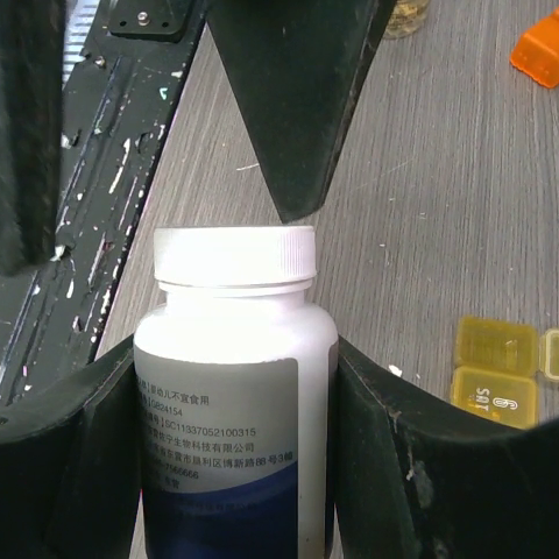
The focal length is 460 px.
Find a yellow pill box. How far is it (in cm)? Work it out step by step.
Location: (501, 373)
Opposite edges: (455, 368), (535, 375)
Size in the image = √((535 − 455)² + (375 − 368)²) = 80 px
Real size ≈ 4.1 cm
Distance = focal length × real size / size in the image = 460 × 4.1 / 80 = 23.6 cm
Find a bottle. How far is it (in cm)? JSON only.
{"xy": [233, 386], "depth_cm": 9.1}
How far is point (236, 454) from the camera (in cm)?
9.3
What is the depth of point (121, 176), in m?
0.35
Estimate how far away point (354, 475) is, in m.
0.10
